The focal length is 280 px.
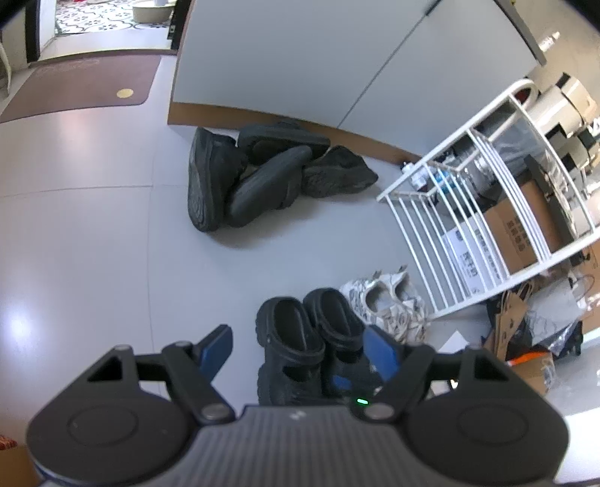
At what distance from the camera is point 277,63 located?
52.7 cm

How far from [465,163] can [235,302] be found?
0.820 m

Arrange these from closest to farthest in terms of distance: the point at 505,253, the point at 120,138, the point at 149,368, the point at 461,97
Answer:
the point at 149,368 → the point at 120,138 → the point at 461,97 → the point at 505,253

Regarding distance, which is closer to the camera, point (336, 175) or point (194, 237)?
point (194, 237)

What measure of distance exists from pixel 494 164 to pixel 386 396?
0.766 m

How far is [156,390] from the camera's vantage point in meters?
0.387

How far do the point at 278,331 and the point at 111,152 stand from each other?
0.587m

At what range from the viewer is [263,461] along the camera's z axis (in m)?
0.044

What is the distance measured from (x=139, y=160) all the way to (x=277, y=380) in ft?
1.912

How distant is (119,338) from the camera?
411 millimetres

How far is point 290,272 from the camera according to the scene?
61.7 cm

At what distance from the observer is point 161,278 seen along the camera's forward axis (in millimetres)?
490

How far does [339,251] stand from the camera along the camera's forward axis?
70.0 centimetres

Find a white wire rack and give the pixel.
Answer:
(469, 210)

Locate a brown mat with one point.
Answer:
[83, 86]

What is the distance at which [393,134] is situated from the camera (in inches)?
32.67

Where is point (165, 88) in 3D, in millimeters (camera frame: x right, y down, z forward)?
(-427, -563, 683)

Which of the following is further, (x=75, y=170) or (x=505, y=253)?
(x=505, y=253)

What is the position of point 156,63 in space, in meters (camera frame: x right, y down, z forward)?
(-0.523, -0.734, 0.714)
